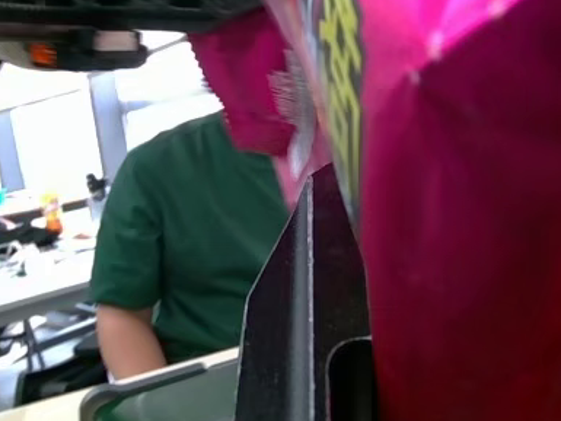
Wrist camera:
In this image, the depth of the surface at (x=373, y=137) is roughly five centimetres.
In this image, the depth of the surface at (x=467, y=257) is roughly five centimetres.
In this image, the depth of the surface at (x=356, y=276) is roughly seven centimetres.
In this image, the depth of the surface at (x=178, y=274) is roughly eighty-eight centimetres.
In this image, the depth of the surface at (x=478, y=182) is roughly five centimetres.
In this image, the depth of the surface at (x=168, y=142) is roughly eighty-seven centimetres.
